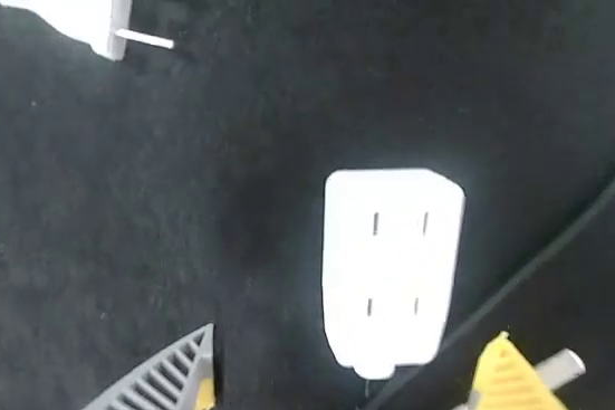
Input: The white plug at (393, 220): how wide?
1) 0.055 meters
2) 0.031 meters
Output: 2)
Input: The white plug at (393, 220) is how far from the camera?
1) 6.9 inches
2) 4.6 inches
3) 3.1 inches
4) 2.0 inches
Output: 2)
